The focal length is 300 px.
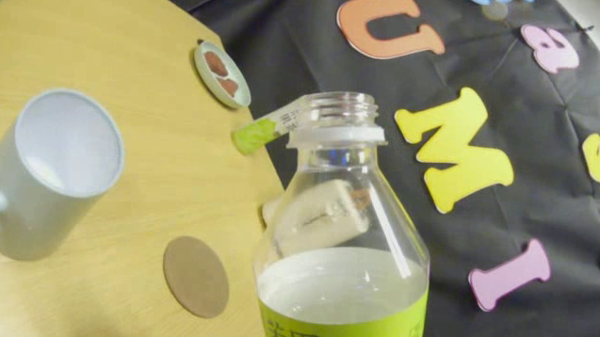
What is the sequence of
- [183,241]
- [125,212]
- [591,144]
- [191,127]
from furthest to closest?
[591,144] > [191,127] > [183,241] > [125,212]

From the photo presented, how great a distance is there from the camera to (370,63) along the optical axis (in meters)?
0.821

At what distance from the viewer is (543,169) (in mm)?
704

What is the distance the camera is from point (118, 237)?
0.868 feet

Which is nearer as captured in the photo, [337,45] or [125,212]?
[125,212]

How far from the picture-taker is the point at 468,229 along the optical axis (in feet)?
2.446

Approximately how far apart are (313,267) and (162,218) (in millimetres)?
316

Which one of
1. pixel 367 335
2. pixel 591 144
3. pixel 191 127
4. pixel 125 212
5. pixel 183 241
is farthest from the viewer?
pixel 591 144

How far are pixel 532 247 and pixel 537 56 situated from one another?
73.9cm

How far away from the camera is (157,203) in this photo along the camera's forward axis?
35.5 cm

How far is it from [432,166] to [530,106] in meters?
0.412

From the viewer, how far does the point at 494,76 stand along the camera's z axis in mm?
754

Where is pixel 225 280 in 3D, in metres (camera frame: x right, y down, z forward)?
(-0.110, 0.172, 0.390)

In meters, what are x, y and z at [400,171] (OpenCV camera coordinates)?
(0.271, 0.005, 0.794)

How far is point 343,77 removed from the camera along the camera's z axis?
2.710ft

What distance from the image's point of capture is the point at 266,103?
2.816ft

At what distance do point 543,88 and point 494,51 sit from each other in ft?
0.689

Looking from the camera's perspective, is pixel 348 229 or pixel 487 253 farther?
pixel 487 253

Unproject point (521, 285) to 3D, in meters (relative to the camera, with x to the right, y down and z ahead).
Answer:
(0.658, 0.373, 0.660)

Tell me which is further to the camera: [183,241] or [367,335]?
[183,241]

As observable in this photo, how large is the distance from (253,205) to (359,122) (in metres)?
0.531

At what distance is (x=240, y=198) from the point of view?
580 mm

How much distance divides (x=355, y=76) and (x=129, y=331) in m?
0.833
